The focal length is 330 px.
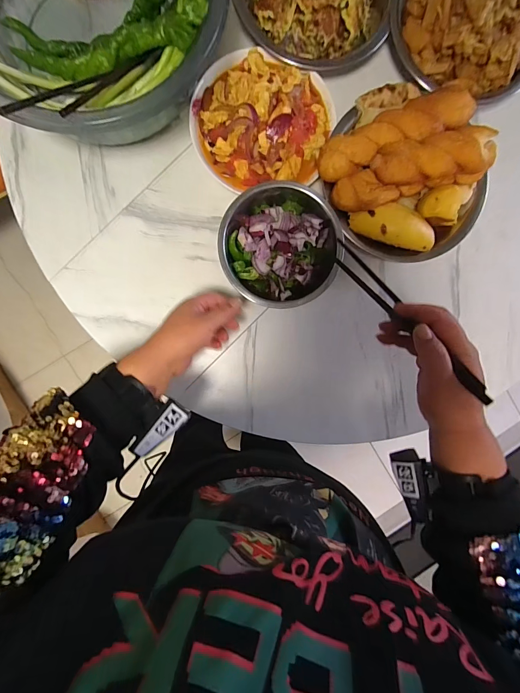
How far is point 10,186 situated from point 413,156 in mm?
550

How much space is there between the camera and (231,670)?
0.480 ft

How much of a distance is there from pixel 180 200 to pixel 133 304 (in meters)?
0.17

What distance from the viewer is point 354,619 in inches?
7.65

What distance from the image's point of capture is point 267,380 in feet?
1.67

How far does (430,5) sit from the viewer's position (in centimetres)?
44.9

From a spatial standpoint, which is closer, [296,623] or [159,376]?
[296,623]

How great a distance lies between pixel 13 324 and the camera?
1.24 m

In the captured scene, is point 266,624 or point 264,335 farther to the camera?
point 264,335

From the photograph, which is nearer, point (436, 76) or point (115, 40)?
point (115, 40)

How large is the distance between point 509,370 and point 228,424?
0.46 m

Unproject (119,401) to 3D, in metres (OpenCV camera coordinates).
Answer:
(-0.142, 0.055, 0.331)

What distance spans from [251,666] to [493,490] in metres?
0.26

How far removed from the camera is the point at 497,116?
513 millimetres

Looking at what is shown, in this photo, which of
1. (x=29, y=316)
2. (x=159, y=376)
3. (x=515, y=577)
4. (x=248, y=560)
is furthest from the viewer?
(x=29, y=316)

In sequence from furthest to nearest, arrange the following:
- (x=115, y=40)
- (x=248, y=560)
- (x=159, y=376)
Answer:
1. (x=115, y=40)
2. (x=159, y=376)
3. (x=248, y=560)

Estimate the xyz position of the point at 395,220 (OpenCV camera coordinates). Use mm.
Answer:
(178, -165, 431)

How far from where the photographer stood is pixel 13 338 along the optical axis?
1237 mm

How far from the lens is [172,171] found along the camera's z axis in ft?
1.58

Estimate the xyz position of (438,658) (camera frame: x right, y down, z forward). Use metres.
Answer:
(0.103, 0.180, 0.189)

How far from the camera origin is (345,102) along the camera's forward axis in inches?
20.09

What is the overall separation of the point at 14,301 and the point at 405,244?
1.37 m

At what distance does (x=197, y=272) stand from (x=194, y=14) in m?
0.28
